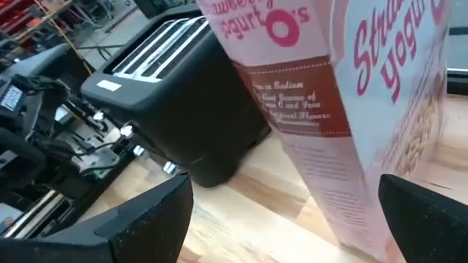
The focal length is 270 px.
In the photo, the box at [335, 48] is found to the right of the gripper.
